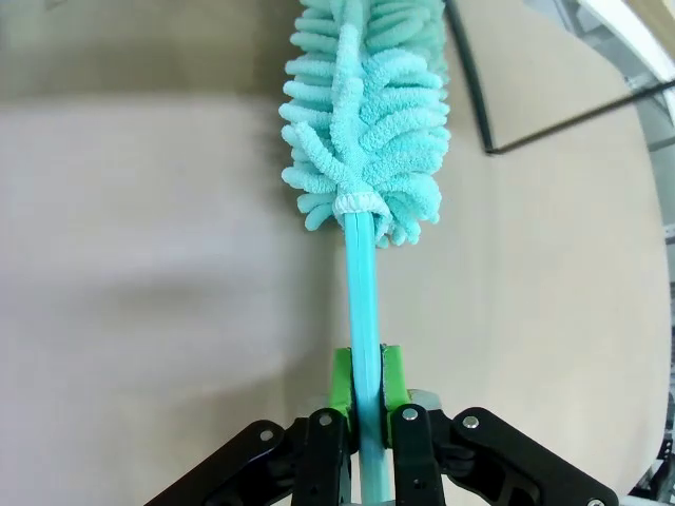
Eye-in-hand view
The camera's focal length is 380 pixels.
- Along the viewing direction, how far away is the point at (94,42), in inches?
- around 5.6 inches
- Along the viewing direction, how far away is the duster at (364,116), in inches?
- around 5.2 inches
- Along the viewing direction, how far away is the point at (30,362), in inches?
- around 4.7 inches
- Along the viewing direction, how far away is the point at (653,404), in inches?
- around 14.7 inches
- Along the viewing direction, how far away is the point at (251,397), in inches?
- around 6.4 inches
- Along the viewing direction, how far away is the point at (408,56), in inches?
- around 5.1 inches
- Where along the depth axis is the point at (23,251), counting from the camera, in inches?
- around 4.9 inches
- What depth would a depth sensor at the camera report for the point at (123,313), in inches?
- around 5.6 inches
